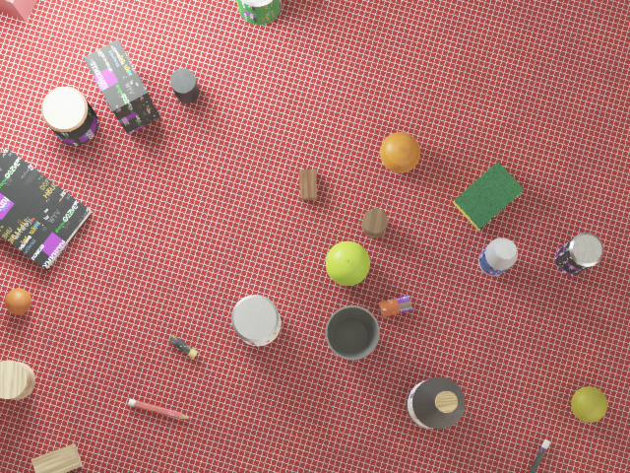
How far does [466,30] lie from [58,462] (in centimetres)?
97.3

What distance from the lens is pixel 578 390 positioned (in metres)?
2.132

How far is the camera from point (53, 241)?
7.134 ft

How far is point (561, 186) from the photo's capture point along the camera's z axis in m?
2.210

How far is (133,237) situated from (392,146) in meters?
0.450

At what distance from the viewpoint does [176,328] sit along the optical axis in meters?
2.181

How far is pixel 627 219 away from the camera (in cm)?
220.3

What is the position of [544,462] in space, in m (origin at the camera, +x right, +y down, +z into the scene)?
(0.369, 0.362, 2.149)

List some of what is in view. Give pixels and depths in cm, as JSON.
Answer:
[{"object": "can", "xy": [69, 115], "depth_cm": 211.7}, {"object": "ball", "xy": [18, 302], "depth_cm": 214.5}]

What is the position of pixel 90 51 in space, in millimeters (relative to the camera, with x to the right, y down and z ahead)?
(-377, -309, 2244)

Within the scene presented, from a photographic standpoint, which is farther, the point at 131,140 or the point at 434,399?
the point at 131,140

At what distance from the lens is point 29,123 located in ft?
7.309

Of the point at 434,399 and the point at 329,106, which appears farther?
the point at 329,106

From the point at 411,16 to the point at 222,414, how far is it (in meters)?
0.732

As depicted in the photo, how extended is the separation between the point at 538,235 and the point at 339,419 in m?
0.445

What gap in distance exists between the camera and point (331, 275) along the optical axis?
2.147 meters

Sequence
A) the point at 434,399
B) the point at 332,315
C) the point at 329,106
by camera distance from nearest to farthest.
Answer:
the point at 434,399
the point at 332,315
the point at 329,106

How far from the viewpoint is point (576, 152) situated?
7.277ft
